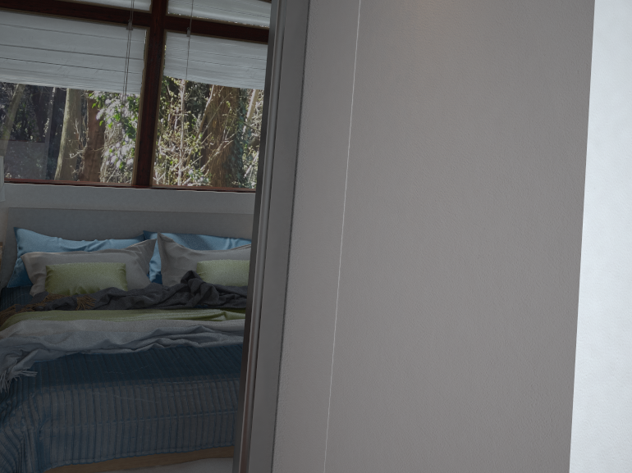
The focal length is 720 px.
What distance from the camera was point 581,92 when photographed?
0.71m

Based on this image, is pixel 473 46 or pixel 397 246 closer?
pixel 473 46

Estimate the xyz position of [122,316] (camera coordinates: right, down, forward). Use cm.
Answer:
(-99, 40, 387)

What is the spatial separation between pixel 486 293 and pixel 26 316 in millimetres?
3299

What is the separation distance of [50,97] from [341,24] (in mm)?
4337

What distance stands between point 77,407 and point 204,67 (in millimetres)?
3058

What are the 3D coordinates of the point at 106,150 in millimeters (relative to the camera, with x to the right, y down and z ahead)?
(-1538, -630, 5275)

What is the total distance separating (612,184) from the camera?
0.72 metres

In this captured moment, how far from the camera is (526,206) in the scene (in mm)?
790

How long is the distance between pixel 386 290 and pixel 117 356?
105 inches

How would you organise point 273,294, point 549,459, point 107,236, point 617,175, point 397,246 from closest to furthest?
1. point 617,175
2. point 549,459
3. point 397,246
4. point 273,294
5. point 107,236

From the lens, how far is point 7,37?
191 inches

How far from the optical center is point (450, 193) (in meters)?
0.93

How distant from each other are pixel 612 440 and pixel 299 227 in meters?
0.75

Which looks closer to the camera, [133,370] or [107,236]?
[133,370]

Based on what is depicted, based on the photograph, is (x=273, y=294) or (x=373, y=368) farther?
(x=273, y=294)

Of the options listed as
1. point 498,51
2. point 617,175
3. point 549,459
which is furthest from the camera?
point 498,51

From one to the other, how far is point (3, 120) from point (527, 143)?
16.0 feet

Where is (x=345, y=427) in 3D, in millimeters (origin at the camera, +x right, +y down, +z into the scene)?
(47, 293, 1206)

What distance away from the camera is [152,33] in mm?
5245

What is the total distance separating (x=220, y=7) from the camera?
538 cm

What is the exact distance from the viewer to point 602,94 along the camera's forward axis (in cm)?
70

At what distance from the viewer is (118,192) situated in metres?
5.23
